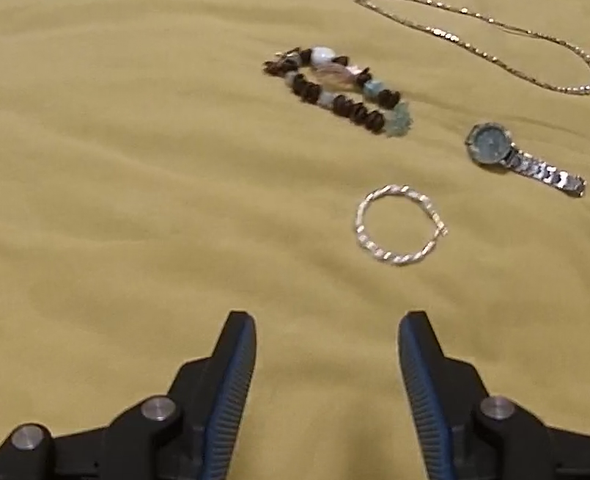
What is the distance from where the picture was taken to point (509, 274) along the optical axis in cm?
18.5

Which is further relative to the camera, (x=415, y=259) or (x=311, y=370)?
(x=415, y=259)

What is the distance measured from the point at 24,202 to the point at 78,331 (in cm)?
8.3

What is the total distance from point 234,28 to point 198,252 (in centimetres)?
15.7

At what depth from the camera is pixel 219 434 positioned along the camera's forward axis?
8.3cm

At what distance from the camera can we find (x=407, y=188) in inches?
8.16

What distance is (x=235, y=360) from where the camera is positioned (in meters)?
0.102

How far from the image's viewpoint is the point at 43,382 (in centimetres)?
16.4

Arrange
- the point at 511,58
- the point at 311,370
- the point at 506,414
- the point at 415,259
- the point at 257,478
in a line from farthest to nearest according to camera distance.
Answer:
1. the point at 511,58
2. the point at 415,259
3. the point at 311,370
4. the point at 257,478
5. the point at 506,414

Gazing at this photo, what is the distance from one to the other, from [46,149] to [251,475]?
0.654 feet

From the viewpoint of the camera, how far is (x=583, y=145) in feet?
0.713

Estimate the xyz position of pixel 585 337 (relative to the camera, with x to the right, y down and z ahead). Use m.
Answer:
(0.128, 0.046, 0.167)

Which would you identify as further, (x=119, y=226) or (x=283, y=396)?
(x=119, y=226)

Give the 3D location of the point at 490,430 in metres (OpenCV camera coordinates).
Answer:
(0.035, 0.036, 0.072)

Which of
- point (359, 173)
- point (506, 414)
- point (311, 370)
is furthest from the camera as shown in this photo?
point (359, 173)

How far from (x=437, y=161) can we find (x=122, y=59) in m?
0.203

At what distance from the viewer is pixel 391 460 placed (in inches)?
5.94

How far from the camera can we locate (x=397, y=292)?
7.26 inches

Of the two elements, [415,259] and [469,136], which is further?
[469,136]

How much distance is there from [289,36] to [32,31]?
8.56 inches

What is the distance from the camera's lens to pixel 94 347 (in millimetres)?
173

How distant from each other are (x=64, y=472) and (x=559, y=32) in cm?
36.3

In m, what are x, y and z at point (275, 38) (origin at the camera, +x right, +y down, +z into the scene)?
(-0.014, -0.124, 0.258)
